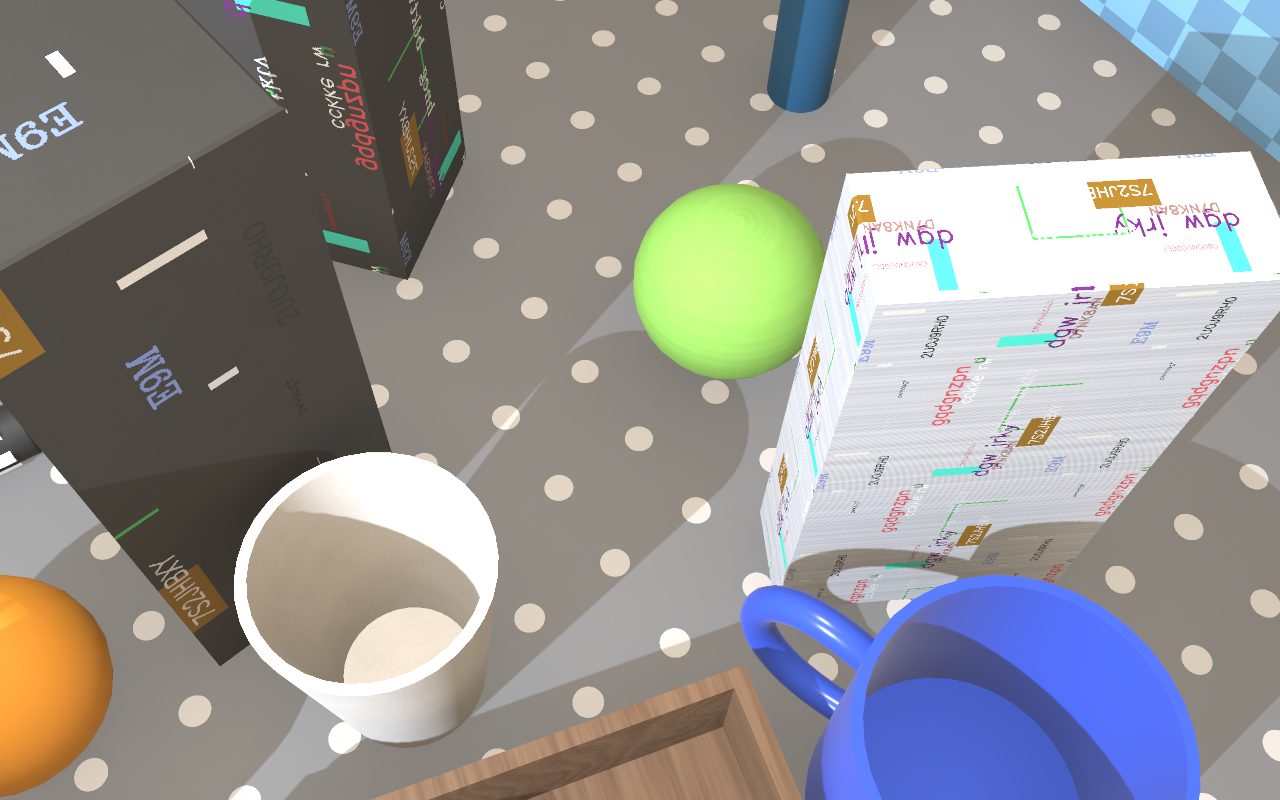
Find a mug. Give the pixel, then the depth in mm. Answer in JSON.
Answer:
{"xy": [983, 697], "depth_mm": 385}

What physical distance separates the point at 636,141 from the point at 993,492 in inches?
9.04

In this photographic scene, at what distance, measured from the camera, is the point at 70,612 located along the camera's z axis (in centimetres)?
35.2

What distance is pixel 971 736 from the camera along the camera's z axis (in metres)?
0.38

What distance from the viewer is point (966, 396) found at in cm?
29.0

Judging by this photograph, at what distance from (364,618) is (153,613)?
69 millimetres

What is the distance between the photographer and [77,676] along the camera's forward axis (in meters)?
0.34

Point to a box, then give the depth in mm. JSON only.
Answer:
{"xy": [1007, 362], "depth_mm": 278}

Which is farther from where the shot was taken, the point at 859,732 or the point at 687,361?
the point at 687,361

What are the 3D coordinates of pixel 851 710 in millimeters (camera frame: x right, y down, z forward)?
(52, 76, 305)

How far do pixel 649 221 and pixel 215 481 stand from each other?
0.715 ft

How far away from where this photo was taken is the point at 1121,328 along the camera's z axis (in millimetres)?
270

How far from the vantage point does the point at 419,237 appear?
1.520 ft

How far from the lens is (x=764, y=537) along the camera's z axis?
0.41 metres

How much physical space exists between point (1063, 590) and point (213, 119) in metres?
0.23

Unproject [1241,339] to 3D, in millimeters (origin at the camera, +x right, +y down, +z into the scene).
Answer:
(135, -14, 279)

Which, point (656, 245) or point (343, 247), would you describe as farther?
point (343, 247)

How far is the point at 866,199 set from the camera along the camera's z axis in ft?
0.87

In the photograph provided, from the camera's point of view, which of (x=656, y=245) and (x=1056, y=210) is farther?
(x=656, y=245)
